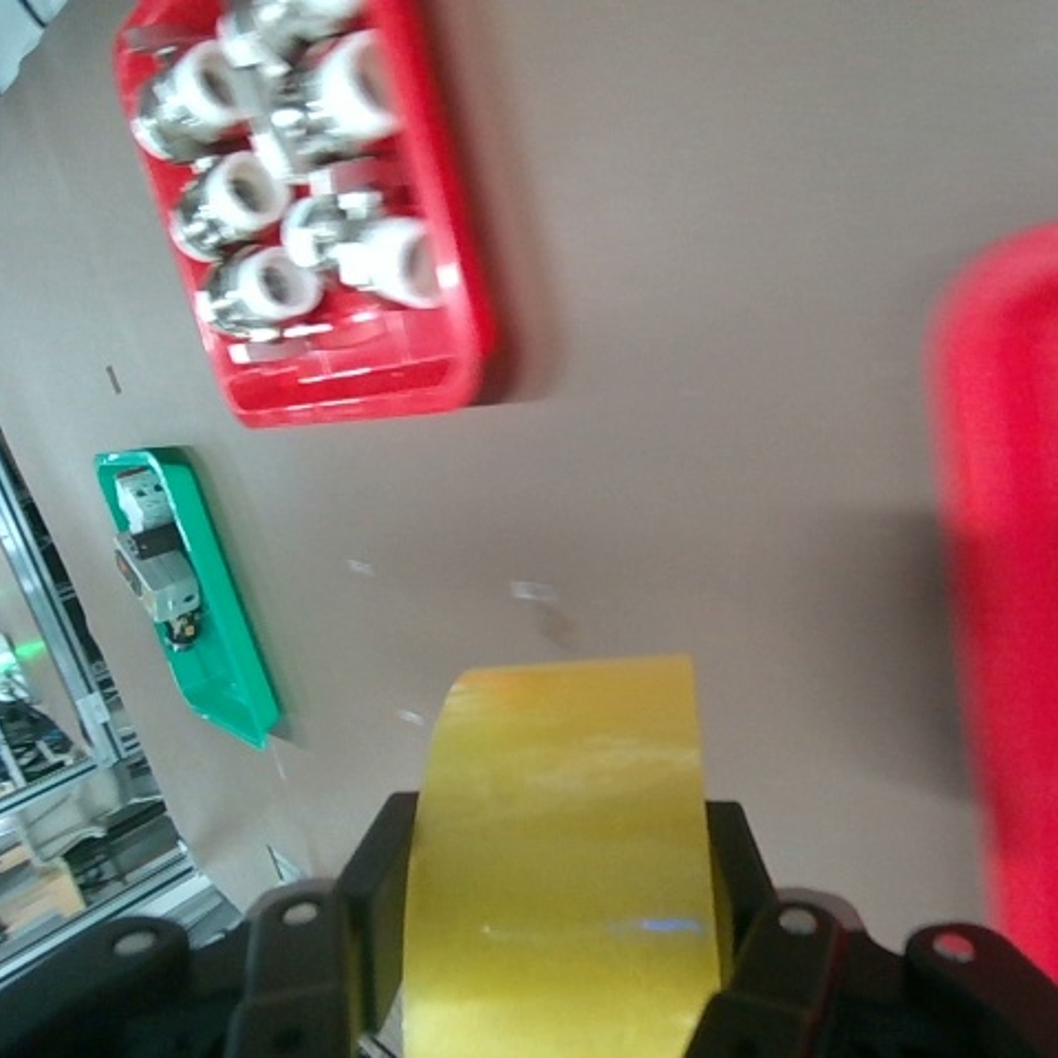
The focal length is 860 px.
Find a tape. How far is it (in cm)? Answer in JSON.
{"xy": [563, 920], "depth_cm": 13.8}
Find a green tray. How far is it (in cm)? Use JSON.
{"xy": [210, 673], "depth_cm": 102.7}
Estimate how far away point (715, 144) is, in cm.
31.0
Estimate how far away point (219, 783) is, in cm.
123.8
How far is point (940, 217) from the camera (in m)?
0.264
